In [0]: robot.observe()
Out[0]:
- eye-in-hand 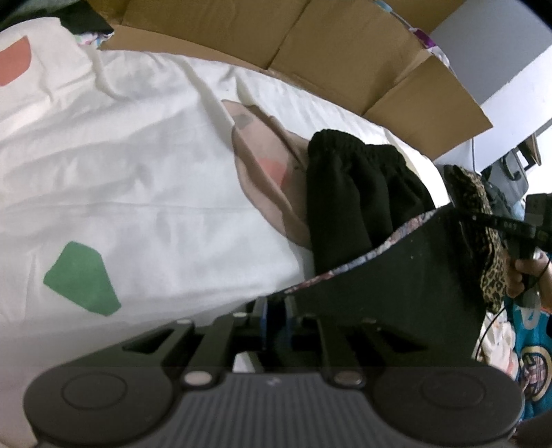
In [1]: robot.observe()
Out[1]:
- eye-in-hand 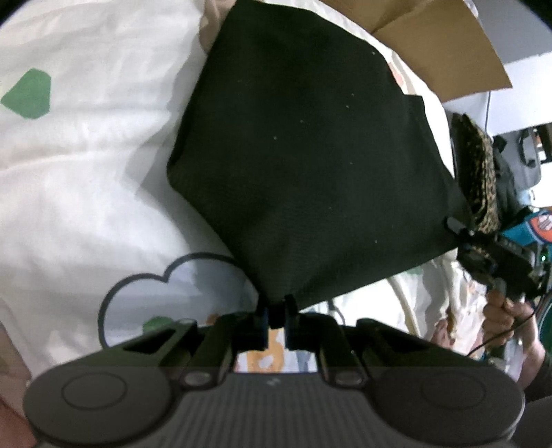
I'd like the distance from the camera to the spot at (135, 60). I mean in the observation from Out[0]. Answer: Roughly 7.9 in
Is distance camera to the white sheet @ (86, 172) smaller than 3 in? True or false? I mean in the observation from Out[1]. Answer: False
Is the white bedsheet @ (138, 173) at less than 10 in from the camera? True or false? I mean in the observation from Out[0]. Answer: True
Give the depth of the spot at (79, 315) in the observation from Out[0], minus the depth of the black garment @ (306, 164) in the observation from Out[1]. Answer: -2.9 in
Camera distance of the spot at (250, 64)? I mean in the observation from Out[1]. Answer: Roughly 6.6 in
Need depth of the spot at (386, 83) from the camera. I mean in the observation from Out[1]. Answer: Roughly 9.4 in
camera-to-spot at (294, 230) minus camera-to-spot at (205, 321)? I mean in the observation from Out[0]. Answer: Roughly 2.7 in
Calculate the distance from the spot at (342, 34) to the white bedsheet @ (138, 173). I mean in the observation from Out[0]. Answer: Roughly 14.8 in
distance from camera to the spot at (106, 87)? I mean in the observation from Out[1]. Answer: Roughly 4.7 in
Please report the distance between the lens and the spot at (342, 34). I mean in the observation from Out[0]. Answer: Roughly 11.8 in
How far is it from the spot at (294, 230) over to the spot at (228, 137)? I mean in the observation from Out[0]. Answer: Roughly 4.2 in
